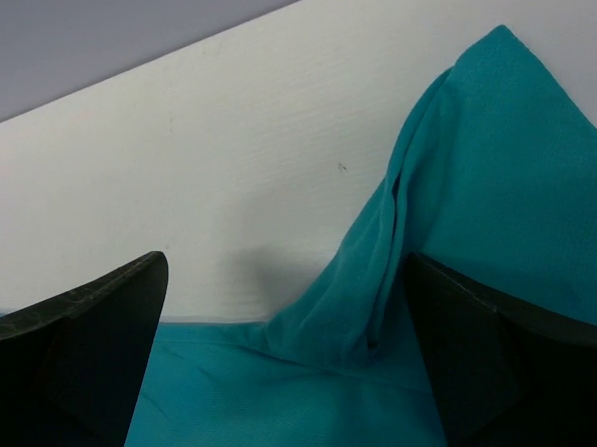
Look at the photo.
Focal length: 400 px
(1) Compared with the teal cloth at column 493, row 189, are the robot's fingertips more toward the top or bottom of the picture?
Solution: Bottom
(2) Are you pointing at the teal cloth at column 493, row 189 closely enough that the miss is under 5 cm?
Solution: No
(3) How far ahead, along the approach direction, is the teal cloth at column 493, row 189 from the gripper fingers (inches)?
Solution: 0.6
